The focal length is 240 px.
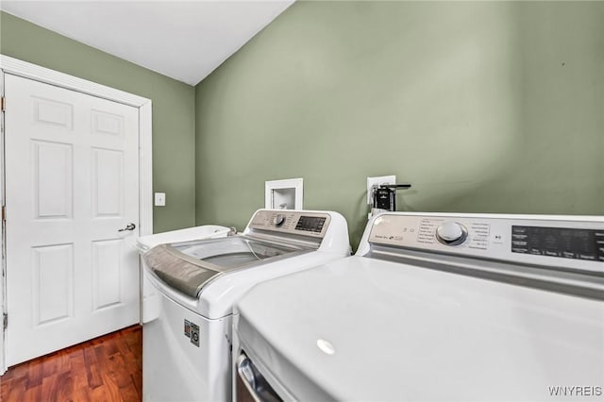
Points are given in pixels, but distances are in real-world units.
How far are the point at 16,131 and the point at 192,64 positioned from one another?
131 cm

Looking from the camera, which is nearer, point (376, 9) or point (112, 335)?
point (376, 9)

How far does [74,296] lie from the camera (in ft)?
6.03

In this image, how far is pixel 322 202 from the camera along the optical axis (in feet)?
4.49

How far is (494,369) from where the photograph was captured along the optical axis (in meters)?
0.31

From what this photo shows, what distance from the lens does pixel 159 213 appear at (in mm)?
2271

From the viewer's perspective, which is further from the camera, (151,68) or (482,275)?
(151,68)

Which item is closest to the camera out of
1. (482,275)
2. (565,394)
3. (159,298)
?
(565,394)

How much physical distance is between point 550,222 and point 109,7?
95.7 inches

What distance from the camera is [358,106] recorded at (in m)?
1.21

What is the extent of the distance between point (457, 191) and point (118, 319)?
2.62 metres

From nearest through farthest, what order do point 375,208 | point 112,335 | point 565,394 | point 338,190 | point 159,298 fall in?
point 565,394 < point 159,298 < point 375,208 < point 338,190 < point 112,335

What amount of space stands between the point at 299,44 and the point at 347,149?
0.77 meters

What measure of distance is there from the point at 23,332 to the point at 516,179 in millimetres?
2906

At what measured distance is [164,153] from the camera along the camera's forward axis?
2.29m

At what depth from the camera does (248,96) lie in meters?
1.86

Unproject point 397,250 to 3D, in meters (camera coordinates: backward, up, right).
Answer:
(-0.83, -0.17, 0.33)

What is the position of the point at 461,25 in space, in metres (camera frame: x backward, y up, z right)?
(-0.91, 0.66, 0.60)

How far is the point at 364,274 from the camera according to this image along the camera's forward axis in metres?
0.70

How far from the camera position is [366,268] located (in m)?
0.75

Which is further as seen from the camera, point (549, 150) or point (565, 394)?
point (549, 150)

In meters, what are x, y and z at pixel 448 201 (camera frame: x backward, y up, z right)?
(-0.93, 0.00, 0.57)

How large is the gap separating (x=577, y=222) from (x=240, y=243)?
1238mm
